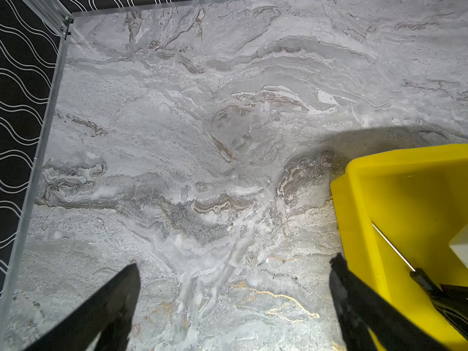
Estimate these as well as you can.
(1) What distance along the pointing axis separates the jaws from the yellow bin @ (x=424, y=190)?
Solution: It's 16.6 cm.
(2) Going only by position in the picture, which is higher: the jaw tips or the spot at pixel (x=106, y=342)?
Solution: The jaw tips are higher in the picture.
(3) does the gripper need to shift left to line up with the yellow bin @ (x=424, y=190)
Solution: nope
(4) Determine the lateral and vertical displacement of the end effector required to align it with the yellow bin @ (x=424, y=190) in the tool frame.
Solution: Go 25.8 cm to the right and 6.0 cm down.
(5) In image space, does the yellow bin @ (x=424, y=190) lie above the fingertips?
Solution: Yep.
